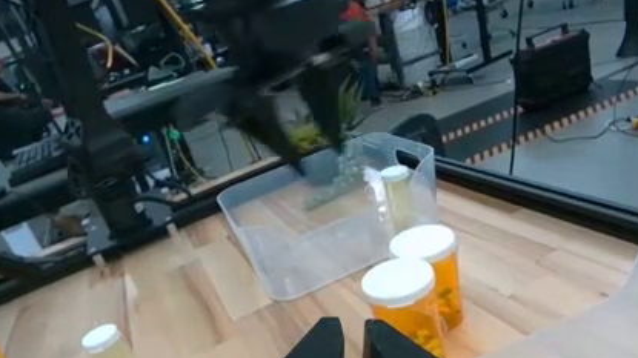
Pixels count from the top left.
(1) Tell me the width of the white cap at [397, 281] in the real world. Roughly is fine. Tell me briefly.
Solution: roughly 4 cm
